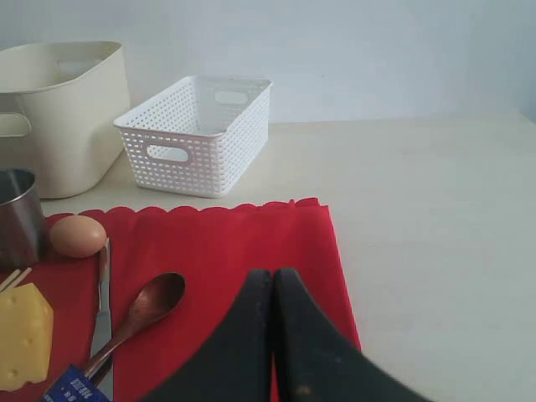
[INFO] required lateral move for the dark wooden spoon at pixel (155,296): Left.
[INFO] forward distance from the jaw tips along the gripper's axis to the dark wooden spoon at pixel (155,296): 205 millimeters.
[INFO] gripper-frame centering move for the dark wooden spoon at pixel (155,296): Left by 96 millimeters / down by 144 millimeters.
